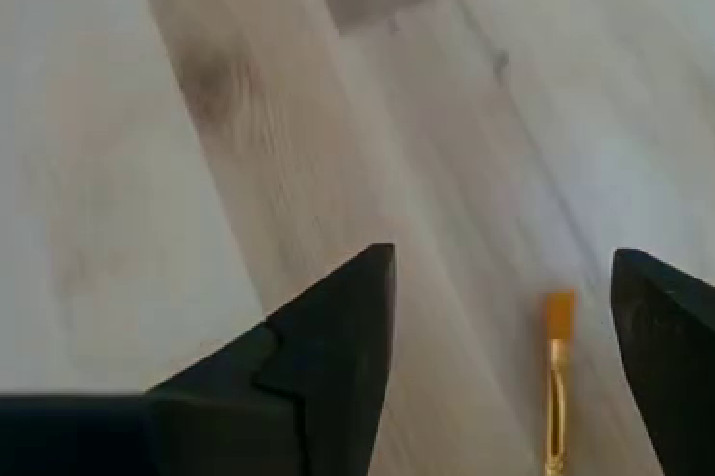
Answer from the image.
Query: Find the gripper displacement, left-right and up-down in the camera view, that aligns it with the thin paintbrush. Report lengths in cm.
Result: 1.6 to the right; 2.8 down
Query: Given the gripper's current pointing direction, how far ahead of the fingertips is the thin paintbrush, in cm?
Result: 3.2
